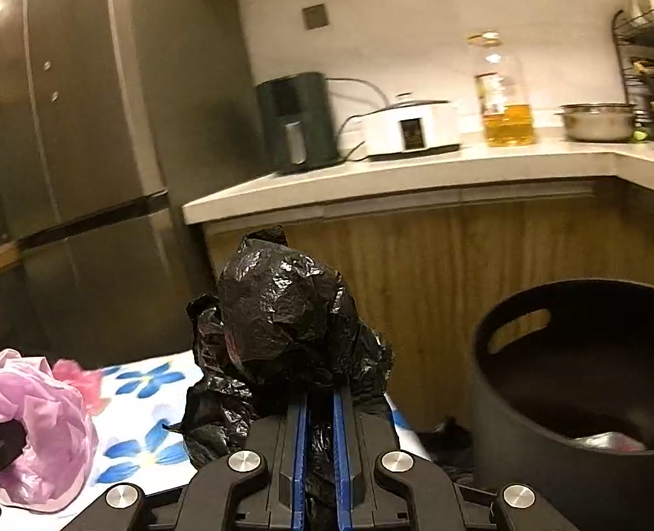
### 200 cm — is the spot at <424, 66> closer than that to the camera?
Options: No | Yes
Yes

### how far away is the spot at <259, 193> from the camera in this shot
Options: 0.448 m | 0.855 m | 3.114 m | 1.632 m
0.855 m

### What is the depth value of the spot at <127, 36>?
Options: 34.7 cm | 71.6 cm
71.6 cm

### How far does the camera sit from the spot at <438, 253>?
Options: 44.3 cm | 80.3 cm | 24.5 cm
80.3 cm

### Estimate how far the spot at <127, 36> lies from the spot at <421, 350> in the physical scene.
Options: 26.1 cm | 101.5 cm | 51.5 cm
101.5 cm

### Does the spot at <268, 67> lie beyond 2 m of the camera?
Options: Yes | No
No

